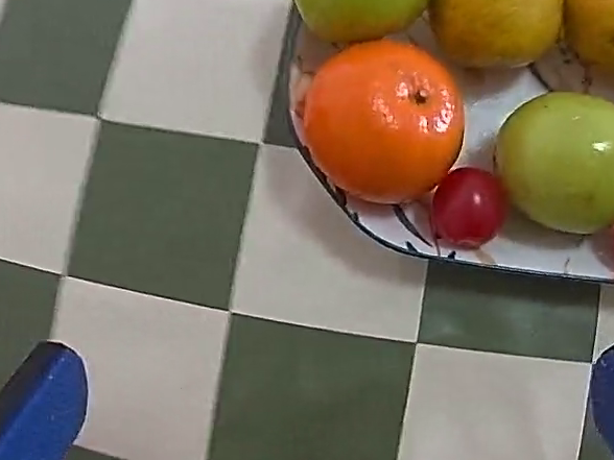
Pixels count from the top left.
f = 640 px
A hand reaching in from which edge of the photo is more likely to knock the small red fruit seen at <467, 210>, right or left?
right
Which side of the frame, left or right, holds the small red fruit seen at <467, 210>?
right
